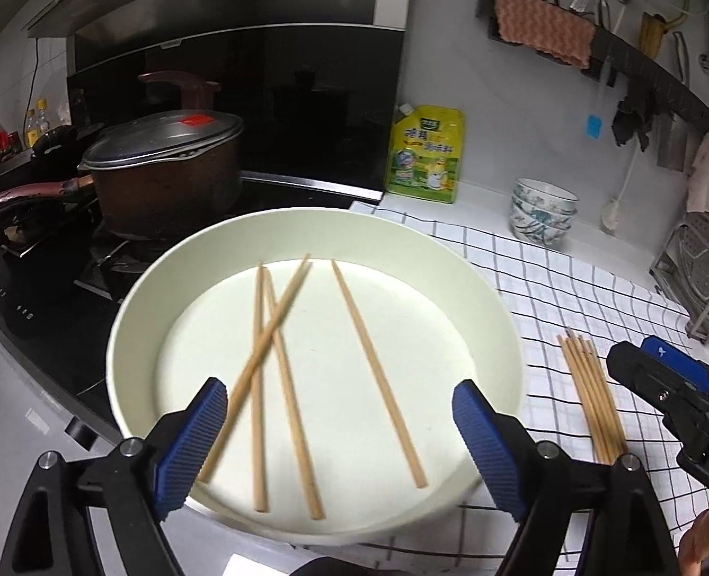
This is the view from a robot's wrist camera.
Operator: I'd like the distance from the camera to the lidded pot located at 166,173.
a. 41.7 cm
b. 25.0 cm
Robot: b. 25.0 cm
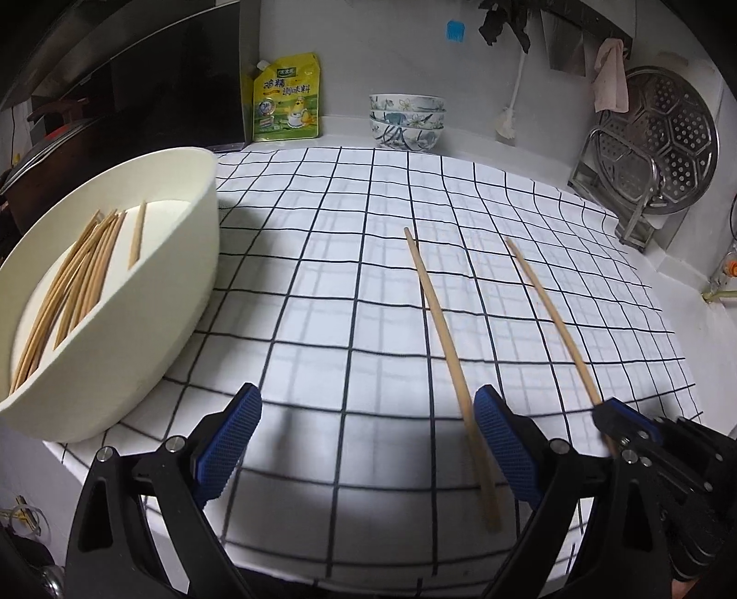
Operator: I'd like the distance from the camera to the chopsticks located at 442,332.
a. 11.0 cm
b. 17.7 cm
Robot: b. 17.7 cm
